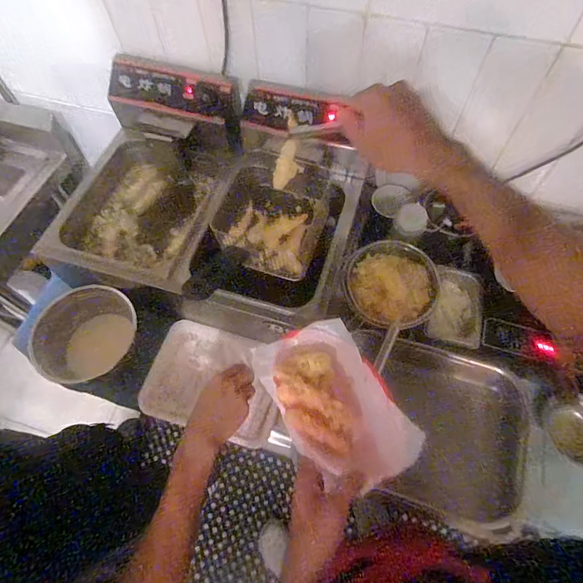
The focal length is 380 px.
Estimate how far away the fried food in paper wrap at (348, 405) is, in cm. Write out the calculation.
Opposite edges: (285, 336), (388, 478)
True span ~ 23.7 cm
Apparent span = sqrt((388 - 285)**2 + (478 - 336)**2) = 175 px
Distance = focal length * true span / apparent span = 380 * 23.7 / 175 = 51.5 cm
